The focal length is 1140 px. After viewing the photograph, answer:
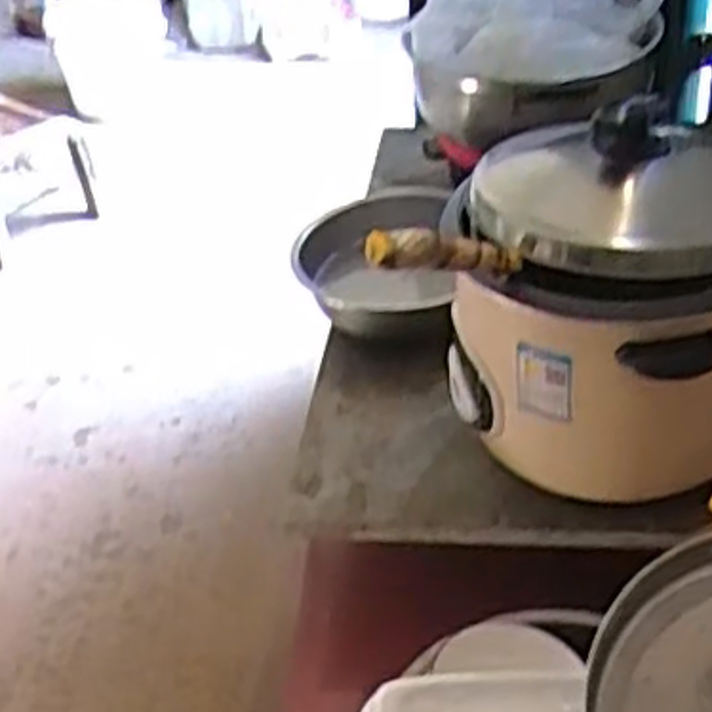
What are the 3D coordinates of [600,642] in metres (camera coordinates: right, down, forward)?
(0.103, 0.121, 0.473)

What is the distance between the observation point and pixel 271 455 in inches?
73.82

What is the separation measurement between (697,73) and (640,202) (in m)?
1.286

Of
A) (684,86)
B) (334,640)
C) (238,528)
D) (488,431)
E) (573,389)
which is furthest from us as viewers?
(684,86)

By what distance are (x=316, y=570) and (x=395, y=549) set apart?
84 millimetres

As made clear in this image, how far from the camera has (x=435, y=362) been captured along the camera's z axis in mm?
1097

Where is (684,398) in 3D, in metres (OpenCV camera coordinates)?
(0.252, 0.033, 0.860)

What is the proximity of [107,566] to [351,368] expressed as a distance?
79.4 centimetres

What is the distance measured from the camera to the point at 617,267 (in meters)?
0.815

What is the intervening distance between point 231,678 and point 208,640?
80 millimetres

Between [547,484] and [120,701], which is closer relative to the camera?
[547,484]

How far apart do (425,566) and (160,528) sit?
37.12 inches

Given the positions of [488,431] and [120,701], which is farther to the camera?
[120,701]

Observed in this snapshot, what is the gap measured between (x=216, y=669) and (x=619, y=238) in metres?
0.932

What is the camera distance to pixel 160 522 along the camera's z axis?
6.072 ft

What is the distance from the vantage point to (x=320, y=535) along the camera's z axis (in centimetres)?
100.0

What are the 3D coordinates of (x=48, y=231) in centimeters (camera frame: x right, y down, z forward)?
(-65.1, -26.4, 246.1)

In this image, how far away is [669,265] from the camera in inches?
31.86

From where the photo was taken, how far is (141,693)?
150.9cm

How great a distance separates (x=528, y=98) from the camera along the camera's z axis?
1232 mm

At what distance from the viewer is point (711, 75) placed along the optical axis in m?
2.022

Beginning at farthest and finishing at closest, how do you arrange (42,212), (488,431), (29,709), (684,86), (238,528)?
1. (42,212)
2. (684,86)
3. (238,528)
4. (29,709)
5. (488,431)

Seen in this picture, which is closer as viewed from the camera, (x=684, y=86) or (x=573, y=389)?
(x=573, y=389)
